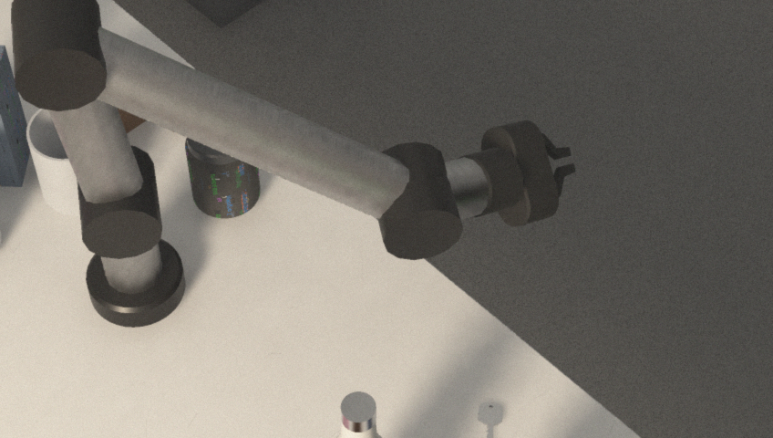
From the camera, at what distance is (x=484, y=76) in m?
2.770

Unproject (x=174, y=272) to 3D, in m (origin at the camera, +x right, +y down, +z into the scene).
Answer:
(-0.223, 0.056, 1.596)

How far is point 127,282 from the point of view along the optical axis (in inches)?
61.51

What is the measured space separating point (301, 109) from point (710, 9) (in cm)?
80.9

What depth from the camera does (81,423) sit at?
152.6 centimetres

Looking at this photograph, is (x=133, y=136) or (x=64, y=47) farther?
(x=133, y=136)

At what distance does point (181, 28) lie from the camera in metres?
2.838

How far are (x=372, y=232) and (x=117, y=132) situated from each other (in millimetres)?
371

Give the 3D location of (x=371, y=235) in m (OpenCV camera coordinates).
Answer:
(-0.017, 0.019, 1.670)

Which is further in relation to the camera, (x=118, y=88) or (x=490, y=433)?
(x=490, y=433)

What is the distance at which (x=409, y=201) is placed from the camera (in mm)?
1420

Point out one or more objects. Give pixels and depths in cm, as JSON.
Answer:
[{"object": "key", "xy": [490, 416], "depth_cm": 153.0}]

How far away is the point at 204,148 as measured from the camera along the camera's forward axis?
160.3 cm

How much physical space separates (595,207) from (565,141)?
0.498 feet

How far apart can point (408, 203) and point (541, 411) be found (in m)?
0.276

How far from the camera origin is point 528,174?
1521mm

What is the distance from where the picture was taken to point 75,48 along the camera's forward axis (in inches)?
50.07

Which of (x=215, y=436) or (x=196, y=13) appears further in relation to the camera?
(x=196, y=13)
